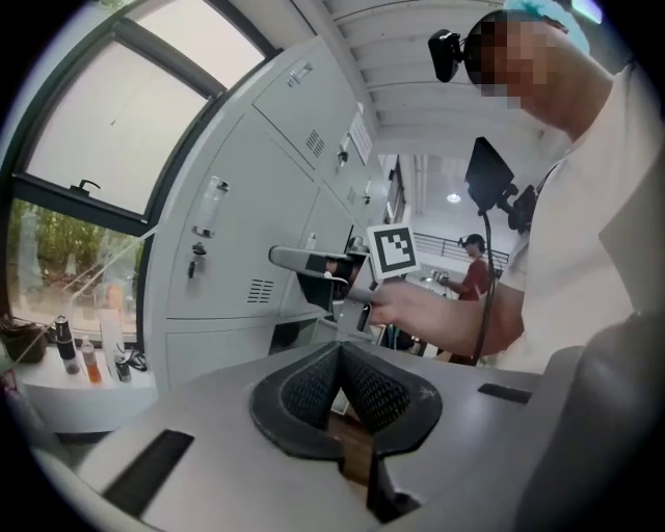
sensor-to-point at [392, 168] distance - 248.3 cm
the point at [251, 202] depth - 30.0 cm
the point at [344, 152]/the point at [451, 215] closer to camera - the point at [344, 152]
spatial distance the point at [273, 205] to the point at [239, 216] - 9.2 cm
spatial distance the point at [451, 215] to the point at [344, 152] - 651.8 cm
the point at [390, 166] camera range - 236.1 cm
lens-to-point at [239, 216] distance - 28.7 cm
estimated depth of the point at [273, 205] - 35.0 cm
